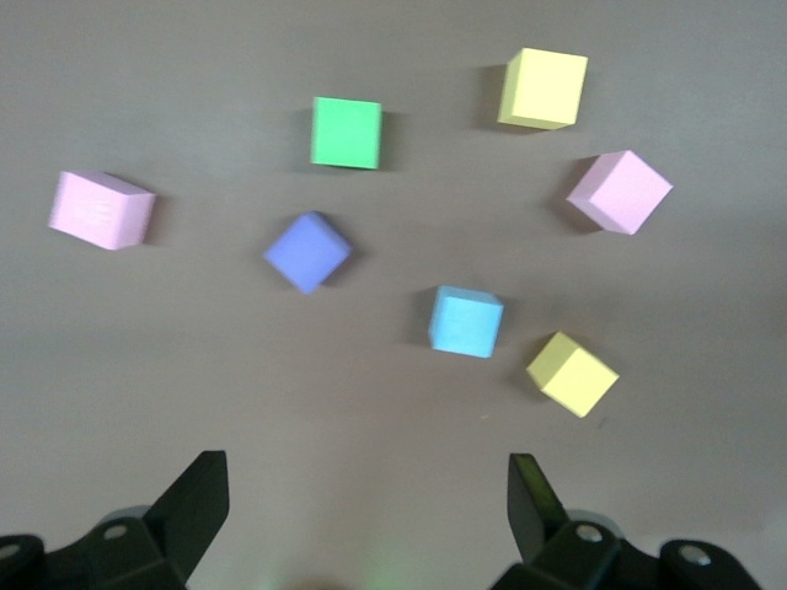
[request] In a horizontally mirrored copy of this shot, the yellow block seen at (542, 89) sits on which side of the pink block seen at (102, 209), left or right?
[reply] Left
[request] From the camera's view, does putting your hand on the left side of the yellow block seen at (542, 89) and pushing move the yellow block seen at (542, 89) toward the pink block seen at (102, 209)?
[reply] No
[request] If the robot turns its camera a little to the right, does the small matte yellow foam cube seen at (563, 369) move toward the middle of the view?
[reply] Yes
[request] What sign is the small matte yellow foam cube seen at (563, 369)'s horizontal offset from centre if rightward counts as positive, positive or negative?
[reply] Positive
